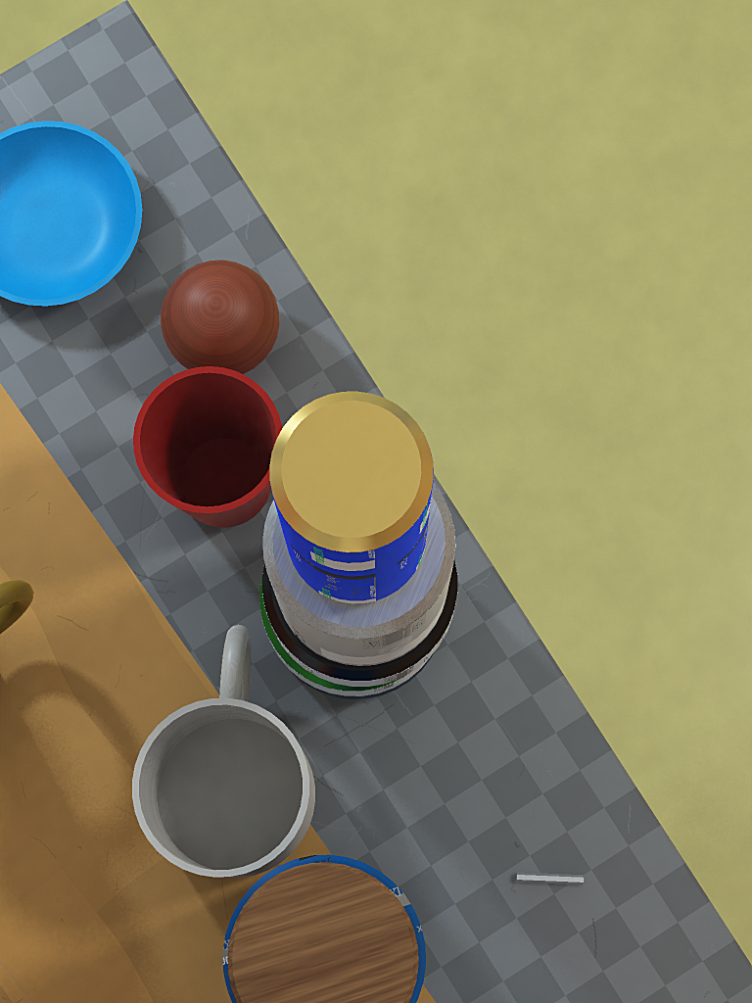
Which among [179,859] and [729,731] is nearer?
[179,859]

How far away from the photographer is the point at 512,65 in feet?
6.28

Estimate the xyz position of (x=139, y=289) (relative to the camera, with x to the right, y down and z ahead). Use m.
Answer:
(-0.117, -0.105, 1.064)

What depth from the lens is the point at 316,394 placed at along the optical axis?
3.459 ft

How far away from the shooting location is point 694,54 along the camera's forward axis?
6.281ft

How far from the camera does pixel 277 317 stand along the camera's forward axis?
40.41 inches

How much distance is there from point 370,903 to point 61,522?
0.28 meters

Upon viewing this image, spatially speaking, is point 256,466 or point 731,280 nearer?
point 256,466

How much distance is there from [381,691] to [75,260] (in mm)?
267

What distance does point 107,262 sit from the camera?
1055mm

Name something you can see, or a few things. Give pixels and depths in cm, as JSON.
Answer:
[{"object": "cup", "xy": [209, 444], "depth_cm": 104.6}]

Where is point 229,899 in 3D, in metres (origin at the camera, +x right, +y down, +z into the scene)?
(-0.069, 0.187, 1.011)

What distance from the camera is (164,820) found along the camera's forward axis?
1014 millimetres

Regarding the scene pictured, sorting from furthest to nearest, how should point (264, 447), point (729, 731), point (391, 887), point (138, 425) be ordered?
point (729, 731) → point (264, 447) → point (138, 425) → point (391, 887)

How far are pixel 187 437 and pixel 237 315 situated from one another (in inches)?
2.53

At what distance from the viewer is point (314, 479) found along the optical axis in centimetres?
69.1

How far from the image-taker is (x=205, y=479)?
104.3cm

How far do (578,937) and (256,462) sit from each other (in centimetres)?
27.2
